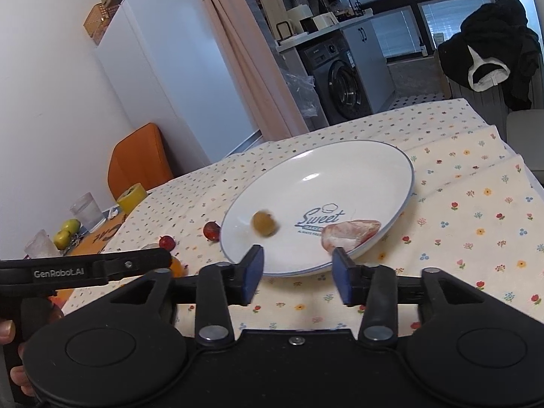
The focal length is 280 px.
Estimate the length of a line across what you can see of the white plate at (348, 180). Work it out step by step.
Physical span ≈ 19.7 cm
Opposite edges: (221, 245), (413, 173)
Apparent span = √((413 − 221)² + (245 − 173)²) = 205 px
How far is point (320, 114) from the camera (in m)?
1.666
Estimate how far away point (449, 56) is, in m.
0.900
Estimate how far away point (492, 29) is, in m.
0.723
